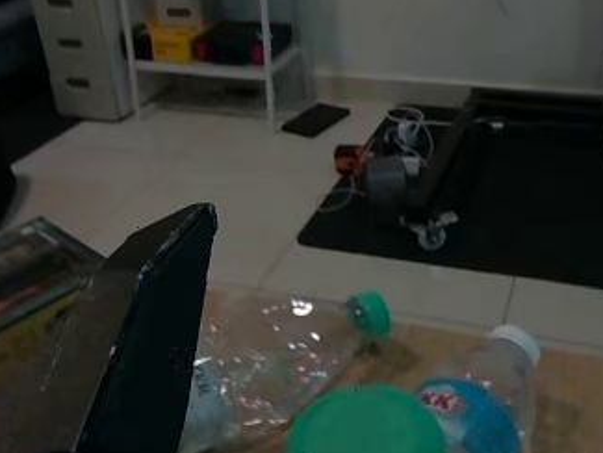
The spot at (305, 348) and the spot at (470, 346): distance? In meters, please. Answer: About 0.099m apart.
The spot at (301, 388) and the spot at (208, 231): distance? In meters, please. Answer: About 0.313m apart.
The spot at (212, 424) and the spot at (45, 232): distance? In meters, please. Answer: About 0.194m apart.
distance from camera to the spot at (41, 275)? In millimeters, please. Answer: Estimated at 458mm.
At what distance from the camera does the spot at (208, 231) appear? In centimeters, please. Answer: It's 11.1cm away.
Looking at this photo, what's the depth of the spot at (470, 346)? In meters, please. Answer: Maybe 0.442m.
